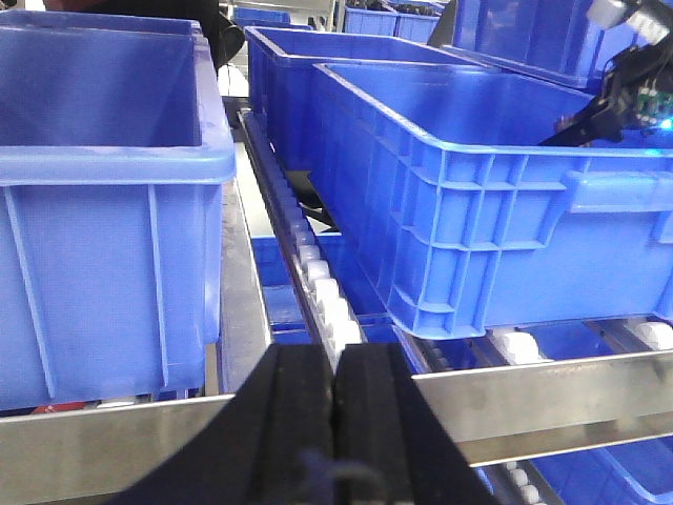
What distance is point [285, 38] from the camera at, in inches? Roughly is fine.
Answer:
I'd estimate 40 in.
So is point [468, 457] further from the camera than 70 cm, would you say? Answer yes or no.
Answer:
No.
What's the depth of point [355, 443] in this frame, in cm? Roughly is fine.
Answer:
Approximately 8 cm.
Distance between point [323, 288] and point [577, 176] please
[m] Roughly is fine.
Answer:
I get 0.23 m.
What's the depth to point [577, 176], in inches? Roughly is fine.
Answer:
It's roughly 14 in from the lens.
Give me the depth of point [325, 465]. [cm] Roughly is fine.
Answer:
I'd estimate 8 cm.
